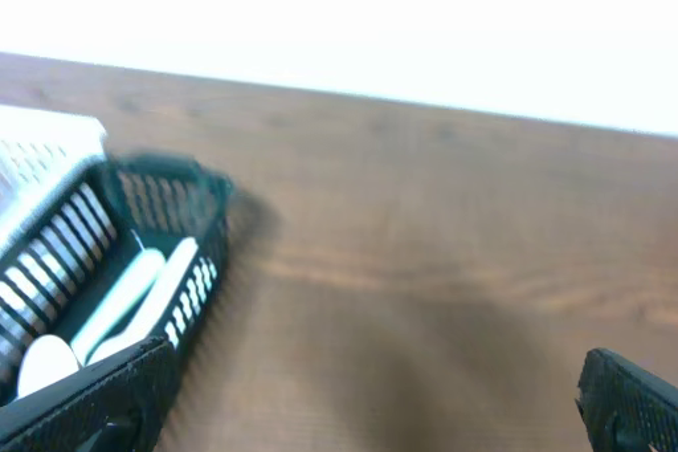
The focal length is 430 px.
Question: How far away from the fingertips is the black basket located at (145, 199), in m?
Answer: 0.354

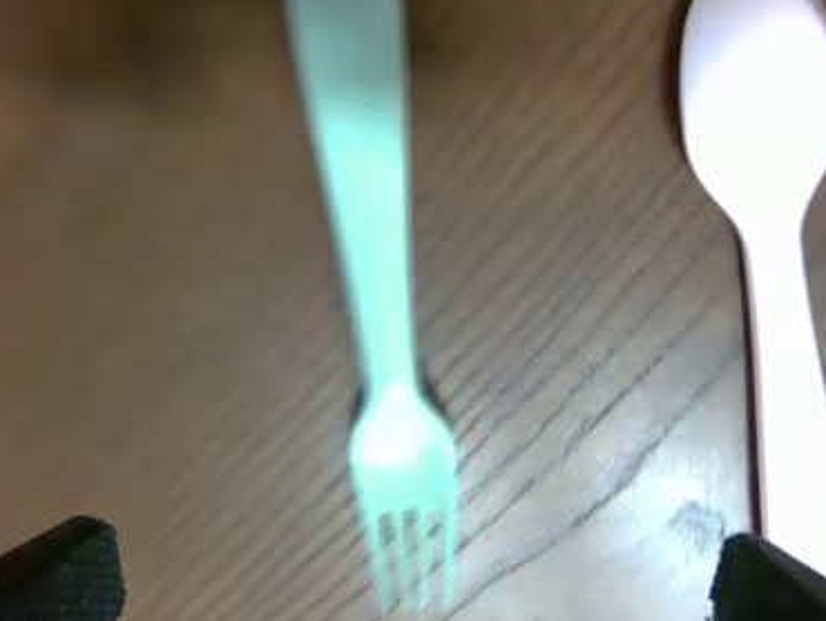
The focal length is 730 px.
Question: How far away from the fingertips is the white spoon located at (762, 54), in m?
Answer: 0.127

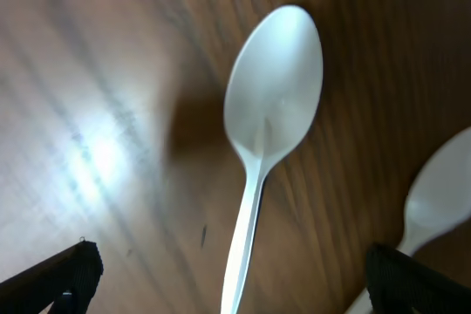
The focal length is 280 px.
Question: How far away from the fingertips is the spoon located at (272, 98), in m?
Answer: 0.064

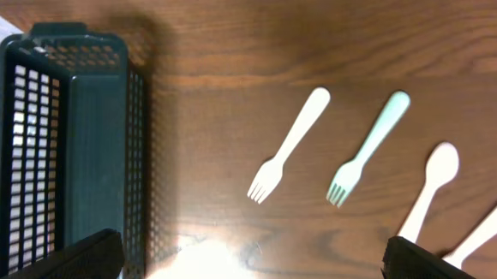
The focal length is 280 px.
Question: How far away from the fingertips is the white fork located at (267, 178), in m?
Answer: 0.249

